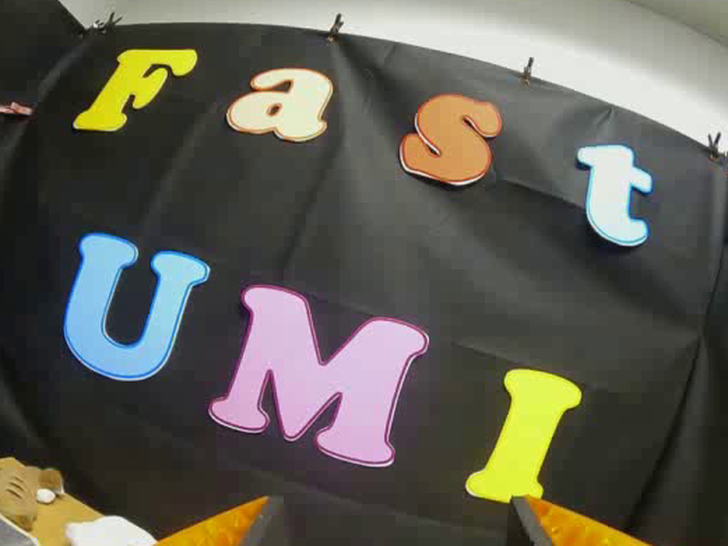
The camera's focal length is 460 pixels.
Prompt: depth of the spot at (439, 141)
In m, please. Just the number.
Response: 0.946

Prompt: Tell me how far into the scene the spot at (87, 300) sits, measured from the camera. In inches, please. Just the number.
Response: 35.1

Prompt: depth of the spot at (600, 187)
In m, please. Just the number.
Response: 0.888

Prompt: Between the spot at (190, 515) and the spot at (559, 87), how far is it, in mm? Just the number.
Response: 1388

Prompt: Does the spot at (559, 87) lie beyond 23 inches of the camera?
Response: yep

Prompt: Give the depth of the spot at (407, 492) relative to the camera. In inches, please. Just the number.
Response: 29.9

